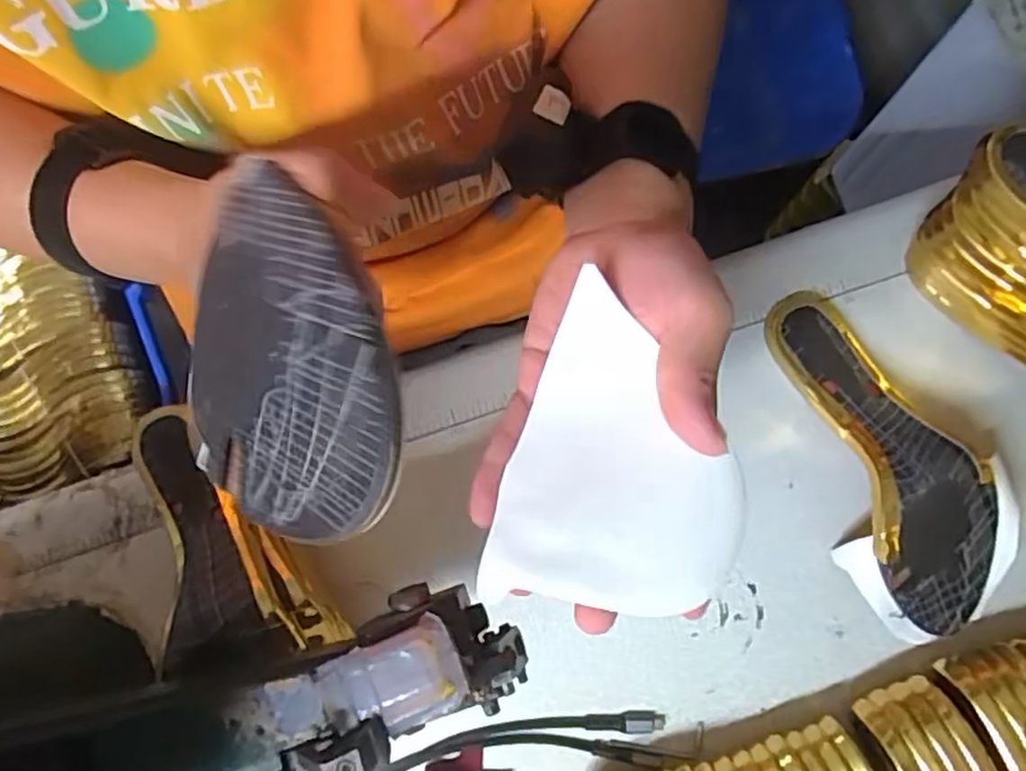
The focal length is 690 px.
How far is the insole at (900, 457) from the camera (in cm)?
44.8
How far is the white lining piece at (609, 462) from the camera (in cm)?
28.0
